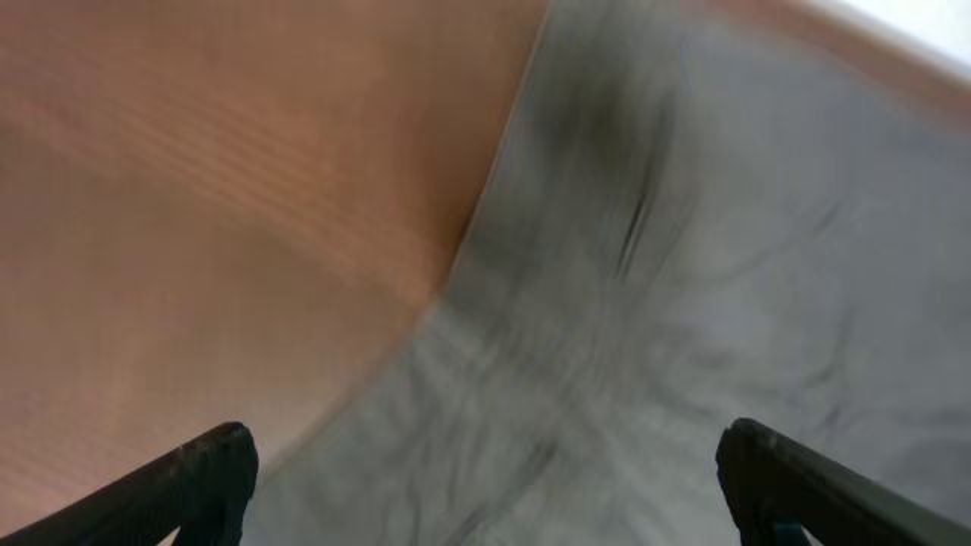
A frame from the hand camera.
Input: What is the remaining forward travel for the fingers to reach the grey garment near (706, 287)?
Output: It's 22.7 centimeters.
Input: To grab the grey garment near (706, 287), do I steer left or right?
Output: That's right.
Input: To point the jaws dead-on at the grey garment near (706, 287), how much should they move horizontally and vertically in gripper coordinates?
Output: The gripper should go 14.8 centimeters to the right and 8.4 centimeters down.
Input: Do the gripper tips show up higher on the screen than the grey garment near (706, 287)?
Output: No.
